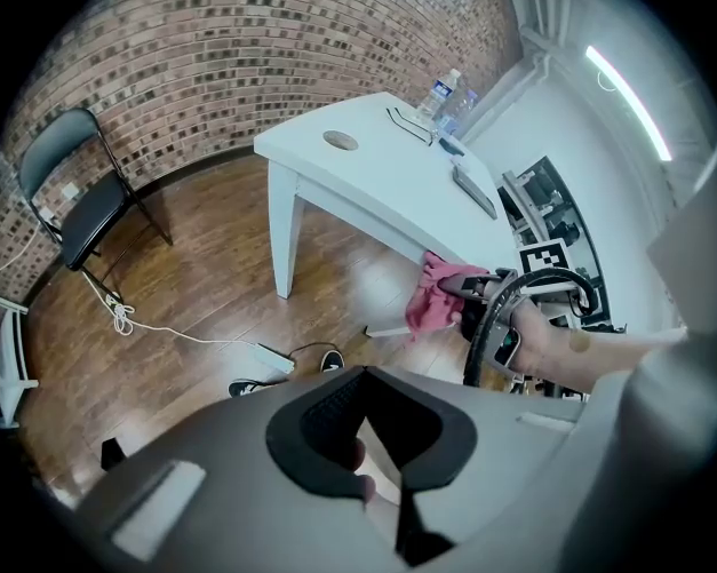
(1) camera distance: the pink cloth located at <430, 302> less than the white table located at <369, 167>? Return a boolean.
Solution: false
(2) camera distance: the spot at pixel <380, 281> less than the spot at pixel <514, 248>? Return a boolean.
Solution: false
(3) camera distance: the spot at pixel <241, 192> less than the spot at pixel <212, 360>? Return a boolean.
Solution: false
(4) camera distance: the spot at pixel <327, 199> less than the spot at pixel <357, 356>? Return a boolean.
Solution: true
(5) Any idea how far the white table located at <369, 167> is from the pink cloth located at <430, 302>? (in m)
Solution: 0.23 meters
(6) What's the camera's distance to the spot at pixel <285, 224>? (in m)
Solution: 0.31 meters
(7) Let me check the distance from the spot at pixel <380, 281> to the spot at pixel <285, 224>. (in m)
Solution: 0.83 meters
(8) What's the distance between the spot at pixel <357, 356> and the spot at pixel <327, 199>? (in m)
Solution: 0.82 meters
